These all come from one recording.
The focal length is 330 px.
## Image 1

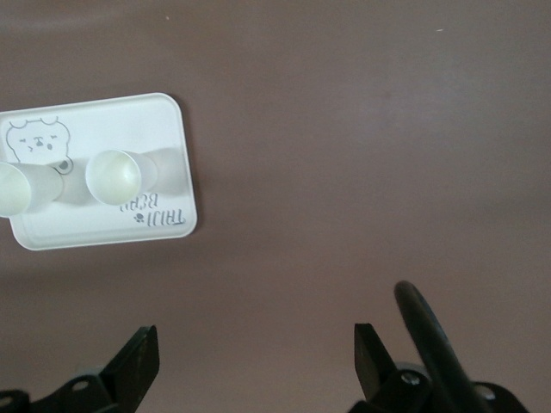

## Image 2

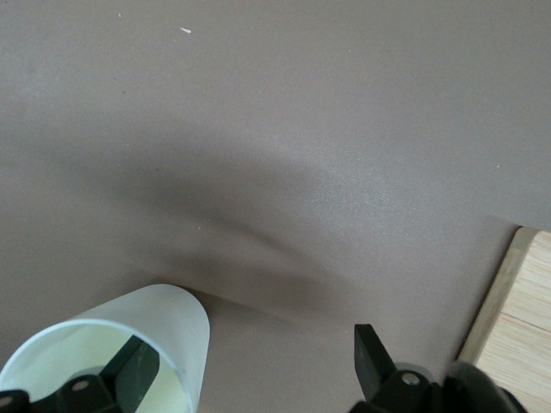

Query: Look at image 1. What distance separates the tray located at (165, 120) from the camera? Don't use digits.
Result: fifty centimetres
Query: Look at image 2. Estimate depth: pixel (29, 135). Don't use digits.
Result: twenty centimetres
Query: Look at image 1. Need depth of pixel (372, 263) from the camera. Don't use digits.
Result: fifty-three centimetres
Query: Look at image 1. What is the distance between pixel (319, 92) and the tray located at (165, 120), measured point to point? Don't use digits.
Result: twenty-four centimetres
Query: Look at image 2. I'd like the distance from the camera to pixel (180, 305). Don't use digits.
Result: seventeen centimetres
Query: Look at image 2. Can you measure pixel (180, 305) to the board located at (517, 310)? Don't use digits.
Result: nineteen centimetres
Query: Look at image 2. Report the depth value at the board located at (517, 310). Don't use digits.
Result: nineteen centimetres
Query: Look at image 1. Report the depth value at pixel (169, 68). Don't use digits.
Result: forty-nine centimetres
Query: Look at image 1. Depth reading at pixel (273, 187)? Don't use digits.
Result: fifty-two centimetres
